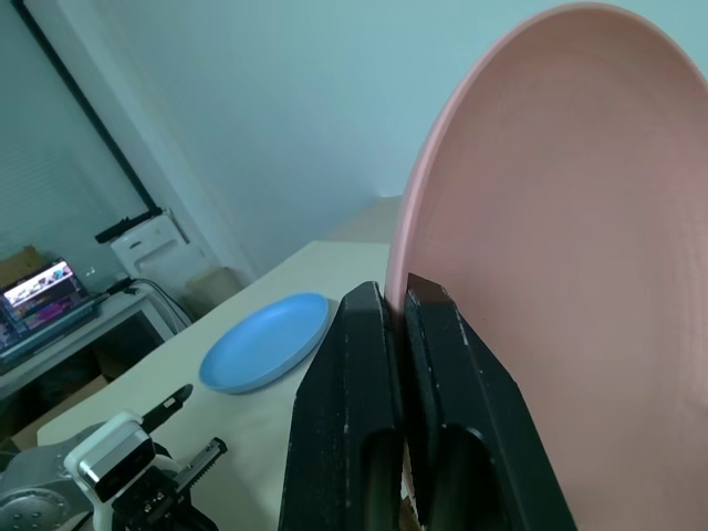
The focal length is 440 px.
What's the camera depth reading for point (436, 325)?
(A) 15.0 cm (B) 7.2 cm (C) 30.9 cm (D) 3.5 cm
B
Point (507, 185) is how far from the camera?
(A) 12.7 cm (B) 38.5 cm (C) 22.1 cm (D) 67.1 cm
A
For this image, determine the depth of point (618, 318).
(A) 15.6 cm (B) 8.5 cm
A
Check: point (412, 248) nearer than 20 cm to camera?
(A) No (B) Yes
B
Would point (520, 125) be farther from the viewpoint than point (639, 178)?
(A) No (B) Yes
A
Find the depth of point (618, 159).
(A) 9.6 cm (B) 3.7 cm (C) 6.0 cm (D) 15.3 cm
D
